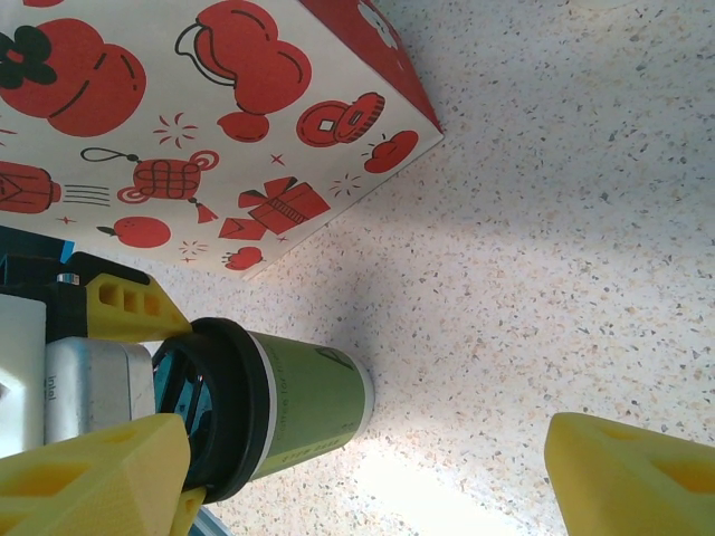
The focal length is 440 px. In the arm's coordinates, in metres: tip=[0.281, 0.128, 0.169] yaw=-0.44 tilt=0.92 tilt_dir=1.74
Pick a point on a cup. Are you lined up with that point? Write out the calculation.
Cup: pixel (302, 408)
Where the gripper would land if it went straight down: (557, 404)
Offset right in the image ≈ -0.102 m
Offset up in the image ≈ 0.000 m
Image right, in the arm's axes = (cos(yaw), sin(yaw)) = (cos(-0.44), sin(-0.44)) = (0.905, -0.426)
Image up, in the arm's axes = (-sin(yaw), cos(yaw)) = (0.426, 0.905)
Move = offset right × image right + offset up × image up = -0.102 × (0.905, -0.426) + 0.000 × (0.426, 0.905) = (-0.092, 0.043) m
New position = tip + move = (0.281, 0.128) + (-0.092, 0.043) = (0.189, 0.171) m
Distance to move = √((-0.092)² + 0.043²) = 0.102 m
Lined up (within 0.02 m)? 0.102 ≥ 0.02, so no
